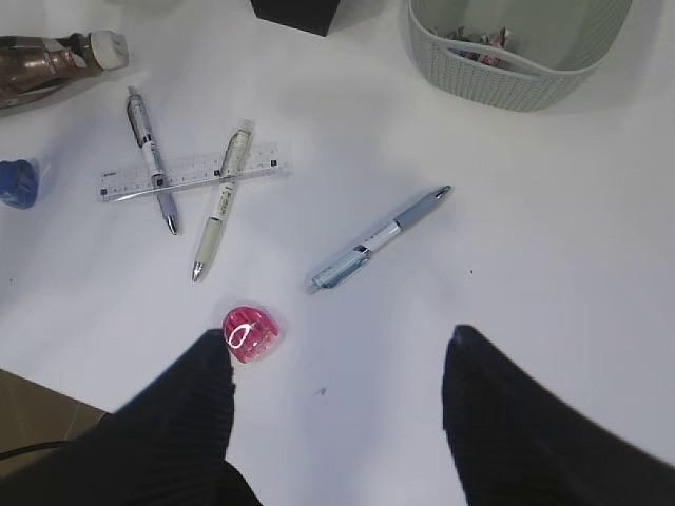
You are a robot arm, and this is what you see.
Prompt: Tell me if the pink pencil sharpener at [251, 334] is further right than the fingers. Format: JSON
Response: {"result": false}

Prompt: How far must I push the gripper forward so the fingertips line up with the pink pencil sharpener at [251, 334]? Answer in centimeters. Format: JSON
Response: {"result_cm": 23.8}

